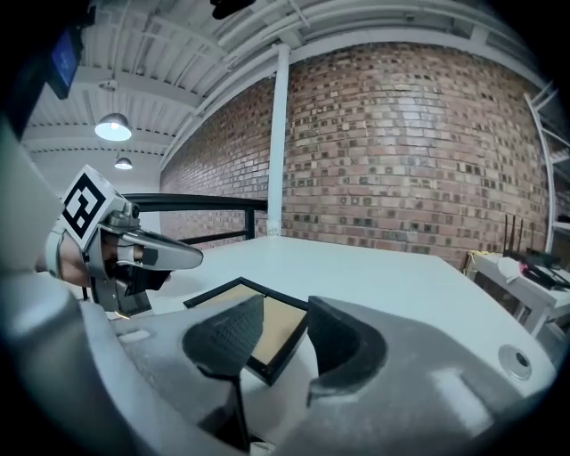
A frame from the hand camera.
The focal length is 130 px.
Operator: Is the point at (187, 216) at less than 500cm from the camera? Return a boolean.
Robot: True
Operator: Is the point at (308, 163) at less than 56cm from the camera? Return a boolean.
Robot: False
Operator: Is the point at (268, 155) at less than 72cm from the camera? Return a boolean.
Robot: False
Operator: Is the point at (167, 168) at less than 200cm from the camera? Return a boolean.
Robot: False
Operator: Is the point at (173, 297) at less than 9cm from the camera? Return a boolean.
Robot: False
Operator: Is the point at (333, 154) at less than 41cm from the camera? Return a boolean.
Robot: False
